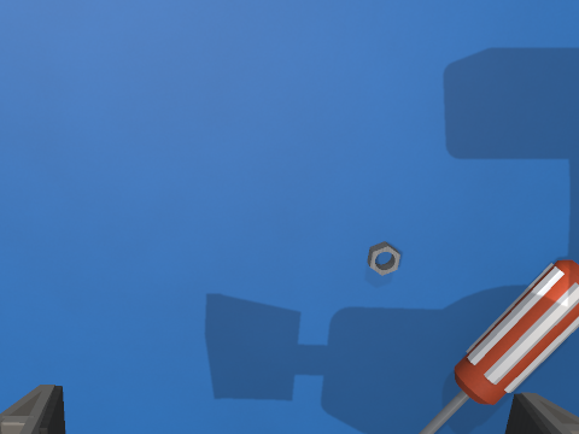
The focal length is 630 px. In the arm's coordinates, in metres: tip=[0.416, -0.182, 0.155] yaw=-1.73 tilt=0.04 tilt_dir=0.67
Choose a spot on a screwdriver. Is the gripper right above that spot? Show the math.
Screwdriver: at (524, 336)
Spot straight below the gripper: (268, 270)
Gap right in the image ≈ 0.086 m
Gap up in the image ≈ -0.014 m
Image right, in the arm's axes = (cos(yaw), sin(yaw)) = (cos(-1.73), sin(-1.73)) = (-0.159, -0.987)
Image up, in the arm's axes = (-sin(yaw), cos(yaw)) = (0.987, -0.159)
Move = gap right × image right + gap up × image up = 0.086 × (-0.159, -0.987) + (-0.014) × (0.987, -0.159) = (-0.027, -0.083) m
Target = tip + move = (0.416, -0.182) + (-0.027, -0.083) = (0.389, -0.265) m
Distance to move = √((-0.027)² + (-0.083)²) = 0.087 m
Lined up (within 0.02 m)? 0.087 ≥ 0.02, so no
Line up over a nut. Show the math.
Nut: at (390, 264)
Spot straight below the gripper: (268, 270)
Gap right in the image ≈ 0.043 m
Gap up in the image ≈ 0.005 m
Image right, in the arm's axes = (cos(yaw), sin(yaw)) = (cos(-1.73), sin(-1.73)) = (-0.159, -0.987)
Image up, in the arm's axes = (-sin(yaw), cos(yaw)) = (0.987, -0.159)
Move = gap right × image right + gap up × image up = 0.043 × (-0.159, -0.987) + 0.005 × (0.987, -0.159) = (-0.002, -0.043) m
Target = tip + move = (0.416, -0.182) + (-0.002, -0.043) = (0.414, -0.225) m
Distance to move = √((-0.002)² + (-0.043)²) = 0.043 m
Lined up already (within 0.02 m)? 0.043 ≥ 0.02, so no
